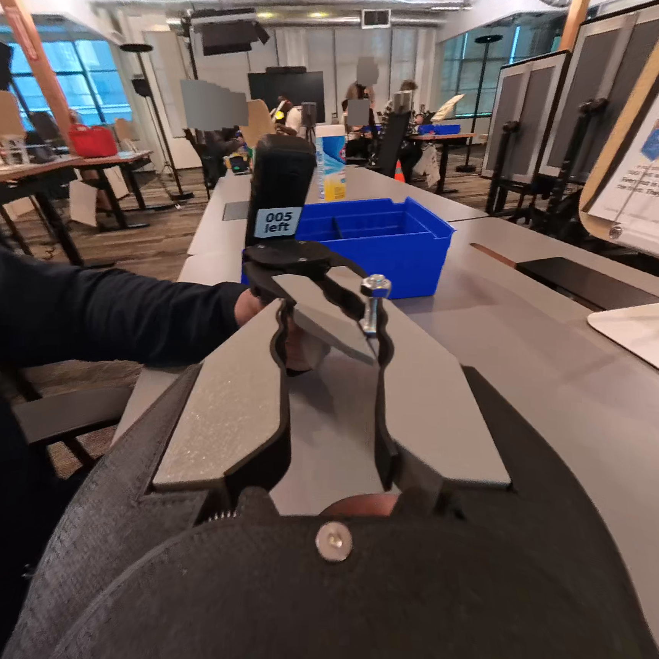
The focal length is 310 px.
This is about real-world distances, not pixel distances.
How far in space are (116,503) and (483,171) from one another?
1367 millimetres

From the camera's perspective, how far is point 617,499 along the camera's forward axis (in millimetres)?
214

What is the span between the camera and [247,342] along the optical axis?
0.103 metres

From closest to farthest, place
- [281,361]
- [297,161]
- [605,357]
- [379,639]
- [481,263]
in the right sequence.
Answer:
1. [379,639]
2. [281,361]
3. [297,161]
4. [605,357]
5. [481,263]

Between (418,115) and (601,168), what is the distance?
502.6 cm

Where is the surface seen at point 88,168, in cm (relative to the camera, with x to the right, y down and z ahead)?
(-260.6, -174.2, 335.4)

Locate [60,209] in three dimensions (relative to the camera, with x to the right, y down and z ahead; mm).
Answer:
(-3496, -1559, 4035)

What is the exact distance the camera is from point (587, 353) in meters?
0.342

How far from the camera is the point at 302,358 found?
0.277m

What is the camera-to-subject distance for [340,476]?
0.241 metres

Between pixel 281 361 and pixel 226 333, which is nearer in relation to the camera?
pixel 281 361

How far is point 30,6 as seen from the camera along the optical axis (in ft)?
12.233

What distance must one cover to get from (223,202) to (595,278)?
1091 mm

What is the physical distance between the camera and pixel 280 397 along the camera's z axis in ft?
0.268

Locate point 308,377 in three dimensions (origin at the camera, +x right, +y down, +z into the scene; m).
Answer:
(-0.023, 0.053, 0.335)

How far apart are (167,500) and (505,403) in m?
0.081

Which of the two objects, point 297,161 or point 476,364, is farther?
point 476,364

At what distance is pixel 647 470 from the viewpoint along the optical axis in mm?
230

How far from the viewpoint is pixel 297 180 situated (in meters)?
0.244

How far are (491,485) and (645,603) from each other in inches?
8.52

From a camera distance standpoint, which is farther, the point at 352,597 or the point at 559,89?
the point at 559,89

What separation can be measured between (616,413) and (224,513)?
13.83 inches

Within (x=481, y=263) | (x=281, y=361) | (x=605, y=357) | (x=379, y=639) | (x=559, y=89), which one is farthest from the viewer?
(x=559, y=89)
